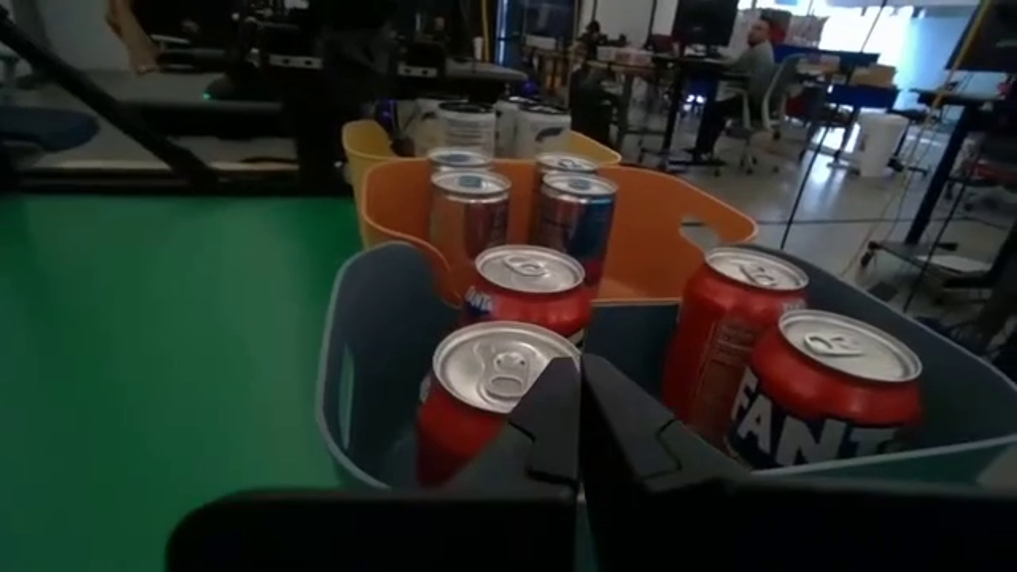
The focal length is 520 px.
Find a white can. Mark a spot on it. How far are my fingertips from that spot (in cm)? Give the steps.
Where the fingertips would meet: pixel (564, 375), depth ≈ 10.9 cm
White can: pixel (542, 126), depth ≈ 50.7 cm
Forward = object depth - fingertip depth = 50.7 - 10.9 = 39.8 cm
Right of the fingertips ≈ 1.7 cm
Down from the fingertips ≈ -17.8 cm
Distance = sqrt(forward^2 + right^2 + down^2) = sqrt(39.8^2 + 1.7^2 + (-17.8)^2) = 43.6 cm
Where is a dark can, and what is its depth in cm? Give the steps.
Location: (569, 229)
Edge pixels: (537, 220), (609, 234)
Apparent size = sqrt((609 - 537)^2 + (234 - 220)^2) = 73 px
Physical size ≈ 5.1 cm
Distance from the camera = focal length * physical size / apparent size = 520 * 5.1 / 73 = 36.3 cm
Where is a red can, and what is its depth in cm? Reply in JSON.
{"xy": [828, 404], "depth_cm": 19.7}
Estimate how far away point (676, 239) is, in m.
0.459
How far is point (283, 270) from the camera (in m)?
0.475
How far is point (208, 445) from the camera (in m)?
0.284
